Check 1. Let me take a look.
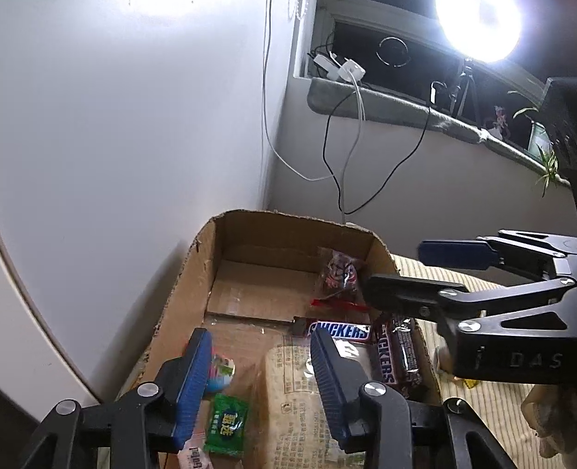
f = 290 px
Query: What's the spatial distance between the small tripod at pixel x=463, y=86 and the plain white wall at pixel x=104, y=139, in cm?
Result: That's roughly 82.8 cm.
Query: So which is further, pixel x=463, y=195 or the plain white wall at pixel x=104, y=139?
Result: Pixel x=463, y=195, it's more distant.
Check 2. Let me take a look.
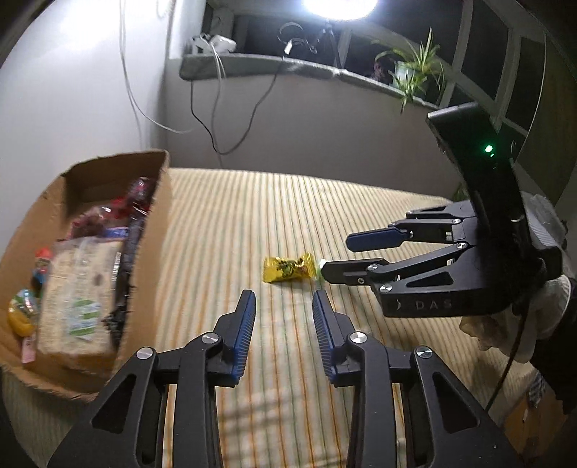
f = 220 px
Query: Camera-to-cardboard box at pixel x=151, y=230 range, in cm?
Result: It's roughly 14.8 cm from the lens.
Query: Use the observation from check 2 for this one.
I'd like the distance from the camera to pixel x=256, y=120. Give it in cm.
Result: Around 55.1 cm.
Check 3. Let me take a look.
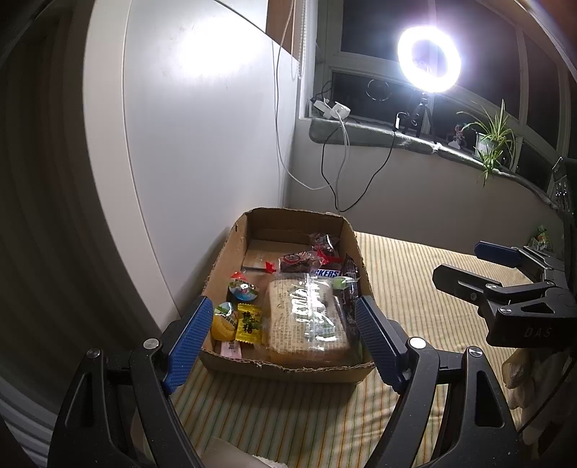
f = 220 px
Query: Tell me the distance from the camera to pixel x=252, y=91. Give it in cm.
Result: The depth is 30.8 cm.
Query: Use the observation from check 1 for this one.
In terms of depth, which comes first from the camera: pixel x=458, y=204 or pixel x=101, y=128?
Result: Pixel x=101, y=128 sits closer.
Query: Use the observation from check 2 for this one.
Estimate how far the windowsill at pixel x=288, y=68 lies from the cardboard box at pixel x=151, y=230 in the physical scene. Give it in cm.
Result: Roughly 54.4 cm in a straight line.
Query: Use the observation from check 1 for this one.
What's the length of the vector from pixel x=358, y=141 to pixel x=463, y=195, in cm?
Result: 29.8 cm
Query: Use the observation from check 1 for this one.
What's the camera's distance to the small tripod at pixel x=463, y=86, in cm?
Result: 59.2 cm, roughly.
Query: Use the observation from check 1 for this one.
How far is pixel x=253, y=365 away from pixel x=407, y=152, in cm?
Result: roughly 57.3 cm
